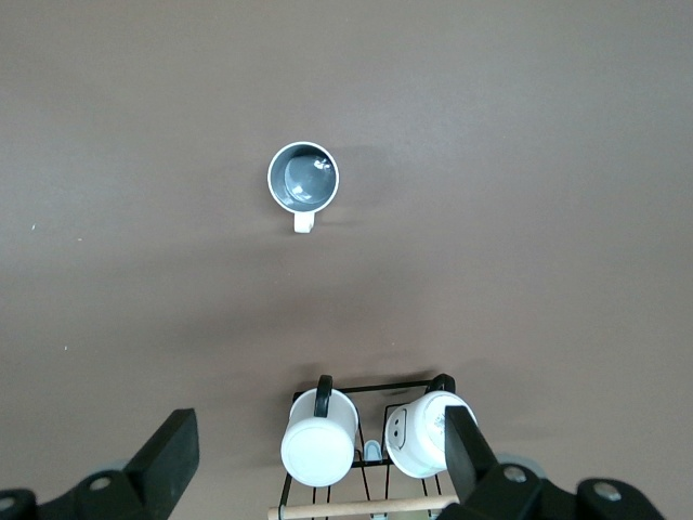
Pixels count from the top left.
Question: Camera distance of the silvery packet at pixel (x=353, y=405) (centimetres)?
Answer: no silvery packet in this image

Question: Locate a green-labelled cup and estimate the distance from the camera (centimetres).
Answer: no green-labelled cup in view

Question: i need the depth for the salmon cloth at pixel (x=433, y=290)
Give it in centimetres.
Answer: not in this picture

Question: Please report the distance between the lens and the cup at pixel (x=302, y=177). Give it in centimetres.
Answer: 57.0

